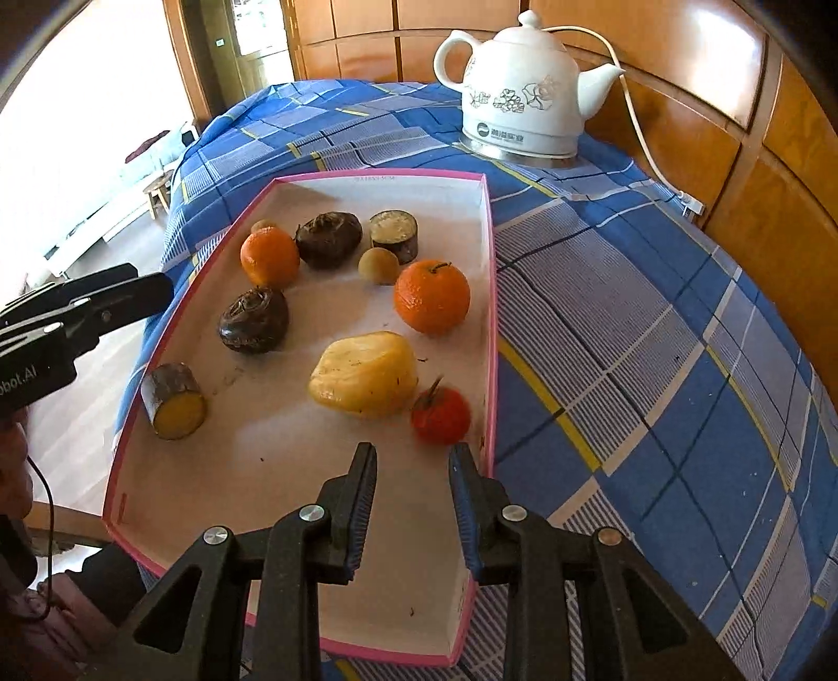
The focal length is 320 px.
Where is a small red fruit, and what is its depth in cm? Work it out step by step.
Pixel: (440, 415)
Edges: (419, 438), (462, 395)
Size in pixels = √((462 − 419)² + (438 − 395)²) = 61 px
True size ≈ 2.7 cm
Depth = focal length × true size / size in pixels = 320 × 2.7 / 61 = 14.2 cm
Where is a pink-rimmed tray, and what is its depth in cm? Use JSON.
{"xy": [266, 448], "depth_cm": 14.8}
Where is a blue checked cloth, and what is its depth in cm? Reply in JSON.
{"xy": [661, 407], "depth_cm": 15.5}
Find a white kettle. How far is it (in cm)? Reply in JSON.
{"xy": [528, 100], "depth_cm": 22.8}
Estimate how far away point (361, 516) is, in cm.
8.3
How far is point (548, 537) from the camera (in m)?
0.07
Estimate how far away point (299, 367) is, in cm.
17.1
